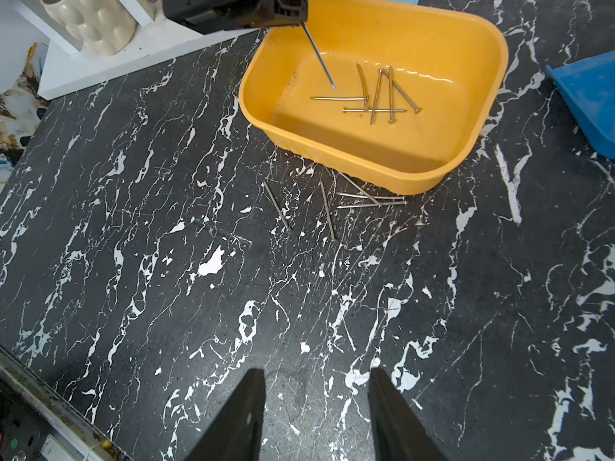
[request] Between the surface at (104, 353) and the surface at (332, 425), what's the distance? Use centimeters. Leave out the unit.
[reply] 29.8
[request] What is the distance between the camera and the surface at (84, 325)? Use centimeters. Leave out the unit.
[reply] 35.5
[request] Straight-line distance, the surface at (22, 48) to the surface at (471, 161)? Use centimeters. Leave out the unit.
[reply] 80.5
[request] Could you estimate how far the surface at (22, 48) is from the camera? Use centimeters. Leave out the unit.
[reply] 51.8
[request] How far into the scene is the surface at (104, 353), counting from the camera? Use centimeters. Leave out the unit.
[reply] 33.6
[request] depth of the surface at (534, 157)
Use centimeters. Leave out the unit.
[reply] 25.1
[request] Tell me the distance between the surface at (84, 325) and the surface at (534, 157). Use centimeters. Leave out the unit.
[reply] 56.6
